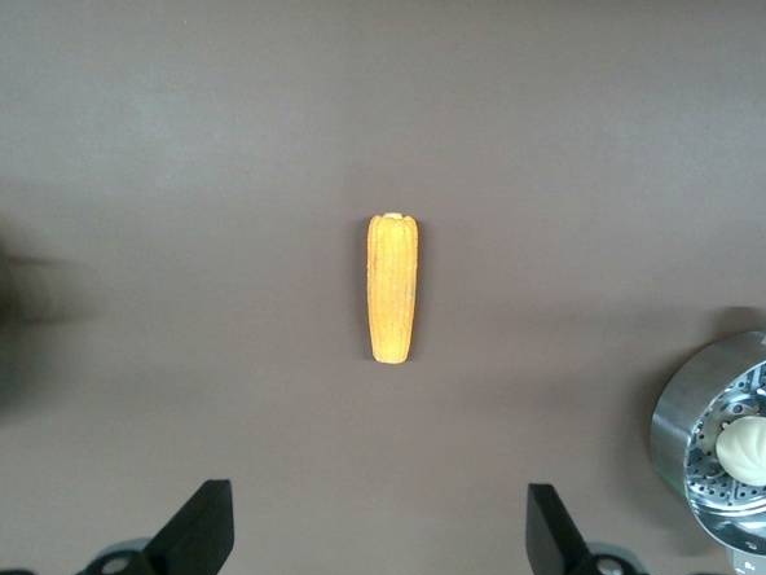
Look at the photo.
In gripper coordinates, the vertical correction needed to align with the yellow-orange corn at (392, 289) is 0.043 m up.
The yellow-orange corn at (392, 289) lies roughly 0.350 m from the fingertips.
